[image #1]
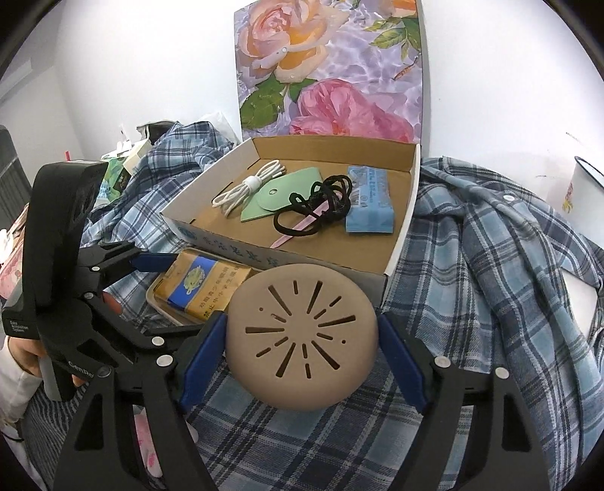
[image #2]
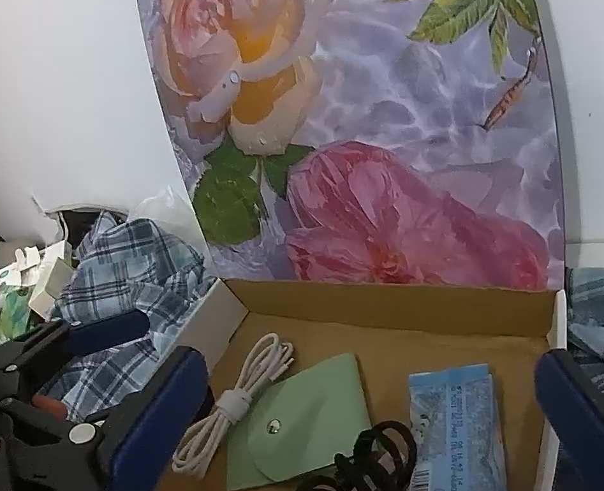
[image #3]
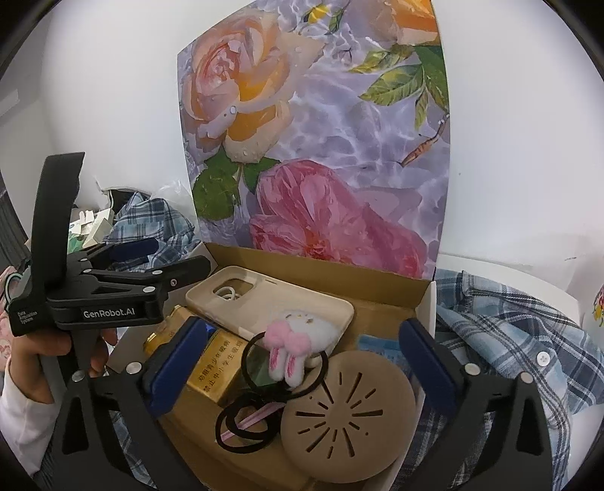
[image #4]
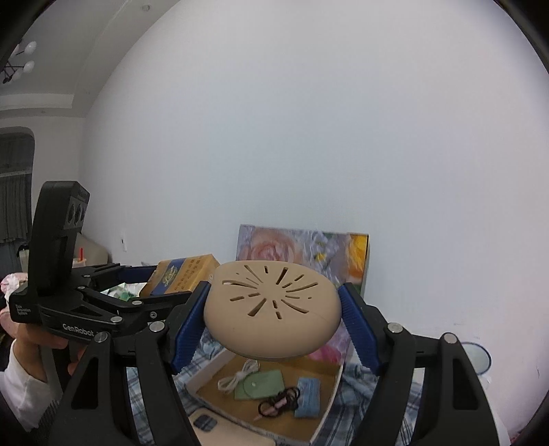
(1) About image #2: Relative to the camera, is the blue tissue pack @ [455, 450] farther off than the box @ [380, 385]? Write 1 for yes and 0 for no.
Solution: 0
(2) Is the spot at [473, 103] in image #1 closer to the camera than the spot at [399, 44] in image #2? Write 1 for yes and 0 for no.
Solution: 0
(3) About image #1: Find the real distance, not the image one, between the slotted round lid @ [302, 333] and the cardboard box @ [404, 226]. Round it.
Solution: About 9 centimeters.
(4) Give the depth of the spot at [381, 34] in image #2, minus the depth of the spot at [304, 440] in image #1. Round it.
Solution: 7 centimeters.
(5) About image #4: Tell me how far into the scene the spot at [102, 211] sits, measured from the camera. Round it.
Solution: About 113 centimeters.
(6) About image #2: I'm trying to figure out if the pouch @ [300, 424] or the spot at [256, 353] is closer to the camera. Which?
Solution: The pouch @ [300, 424].
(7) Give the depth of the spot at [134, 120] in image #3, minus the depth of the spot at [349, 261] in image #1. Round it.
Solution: 15 centimeters.
